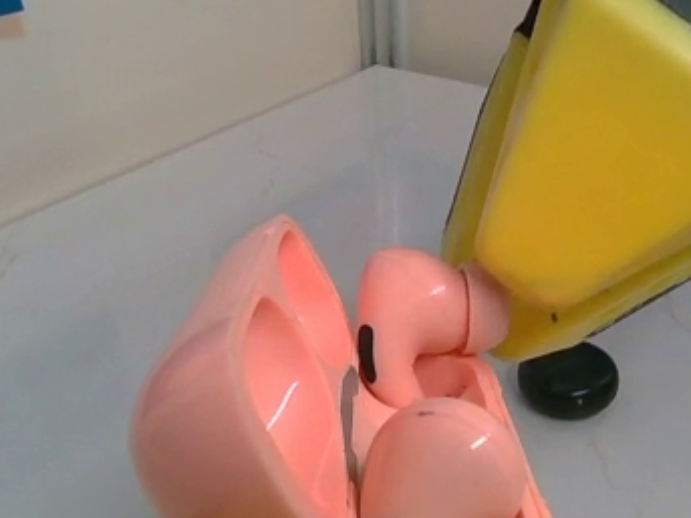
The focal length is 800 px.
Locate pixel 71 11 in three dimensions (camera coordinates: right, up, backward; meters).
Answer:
(-0.203, 0.184, -0.628)

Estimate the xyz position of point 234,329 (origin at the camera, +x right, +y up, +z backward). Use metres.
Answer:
(-0.009, -0.006, -0.064)

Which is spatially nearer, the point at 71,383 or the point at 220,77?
the point at 71,383

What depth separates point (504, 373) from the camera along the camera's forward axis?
1.325 ft

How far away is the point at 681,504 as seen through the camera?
31.7cm

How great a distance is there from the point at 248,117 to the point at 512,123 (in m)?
0.72

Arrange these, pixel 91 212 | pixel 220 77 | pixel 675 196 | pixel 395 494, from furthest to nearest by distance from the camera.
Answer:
pixel 220 77, pixel 91 212, pixel 675 196, pixel 395 494

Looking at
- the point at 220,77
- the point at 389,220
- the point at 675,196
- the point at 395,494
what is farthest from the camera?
the point at 220,77

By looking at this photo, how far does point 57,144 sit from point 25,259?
0.436 feet

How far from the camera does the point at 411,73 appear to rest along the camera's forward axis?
84.0cm

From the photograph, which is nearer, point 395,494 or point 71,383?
point 395,494

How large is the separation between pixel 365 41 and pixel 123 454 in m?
0.64

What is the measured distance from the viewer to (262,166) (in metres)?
0.66

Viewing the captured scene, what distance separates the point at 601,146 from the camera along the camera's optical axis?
0.09 metres

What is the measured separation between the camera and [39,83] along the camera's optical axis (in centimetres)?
62.1

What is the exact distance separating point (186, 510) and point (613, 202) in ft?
0.19

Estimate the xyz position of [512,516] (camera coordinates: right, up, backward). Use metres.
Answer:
(0.015, -0.023, -0.068)

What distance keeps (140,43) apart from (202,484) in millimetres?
666

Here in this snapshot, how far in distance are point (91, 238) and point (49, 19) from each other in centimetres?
17.5

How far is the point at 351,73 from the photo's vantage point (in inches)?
35.58

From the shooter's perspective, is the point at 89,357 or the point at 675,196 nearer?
the point at 675,196

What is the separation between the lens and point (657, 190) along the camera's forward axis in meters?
0.09

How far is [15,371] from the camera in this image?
0.44 meters
